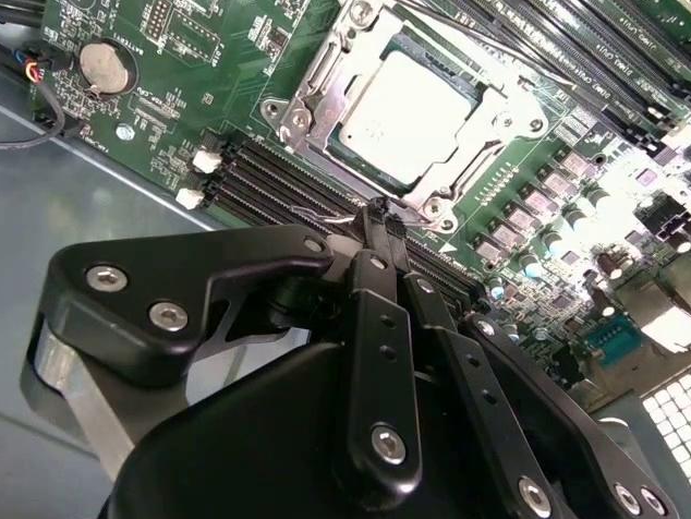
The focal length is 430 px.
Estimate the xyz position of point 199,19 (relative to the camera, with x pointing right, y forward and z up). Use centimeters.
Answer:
(-5.7, 16.6, 9.4)

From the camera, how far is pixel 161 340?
0.220ft

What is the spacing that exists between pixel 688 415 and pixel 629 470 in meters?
0.13

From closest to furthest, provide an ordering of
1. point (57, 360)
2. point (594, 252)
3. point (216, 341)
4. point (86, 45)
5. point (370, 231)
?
point (57, 360), point (216, 341), point (370, 231), point (86, 45), point (594, 252)

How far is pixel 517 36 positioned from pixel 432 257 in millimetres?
100

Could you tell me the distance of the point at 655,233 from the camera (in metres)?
0.18

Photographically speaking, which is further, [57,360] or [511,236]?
[511,236]

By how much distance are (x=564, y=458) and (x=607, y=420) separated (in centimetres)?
14.8

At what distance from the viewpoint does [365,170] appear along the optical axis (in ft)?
0.62

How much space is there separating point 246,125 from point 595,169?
15.1 centimetres

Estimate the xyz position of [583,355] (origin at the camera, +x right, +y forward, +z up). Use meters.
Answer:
(0.129, 0.232, -0.052)

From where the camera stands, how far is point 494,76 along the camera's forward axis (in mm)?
165

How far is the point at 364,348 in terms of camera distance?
0.08 m

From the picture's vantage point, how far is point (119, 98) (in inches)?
7.33

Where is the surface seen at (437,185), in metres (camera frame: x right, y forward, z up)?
(0.040, 0.186, 0.032)

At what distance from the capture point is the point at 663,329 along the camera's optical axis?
18.7cm

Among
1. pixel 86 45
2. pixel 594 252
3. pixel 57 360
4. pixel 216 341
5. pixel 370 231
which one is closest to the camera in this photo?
pixel 57 360

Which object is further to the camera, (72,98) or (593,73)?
(72,98)

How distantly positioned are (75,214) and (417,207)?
165mm

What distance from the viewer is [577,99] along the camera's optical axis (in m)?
0.17

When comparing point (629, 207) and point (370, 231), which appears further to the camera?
point (629, 207)

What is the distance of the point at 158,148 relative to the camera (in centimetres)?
19.7

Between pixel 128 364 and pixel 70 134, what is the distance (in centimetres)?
16.8
